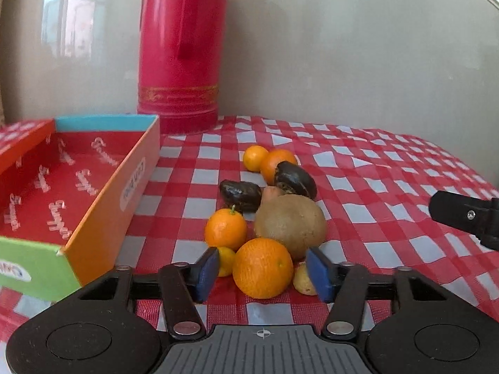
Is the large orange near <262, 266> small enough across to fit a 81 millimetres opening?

Yes.

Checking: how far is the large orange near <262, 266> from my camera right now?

It's 150 millimetres away.

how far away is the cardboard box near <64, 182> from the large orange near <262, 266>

Looks like 252 millimetres.

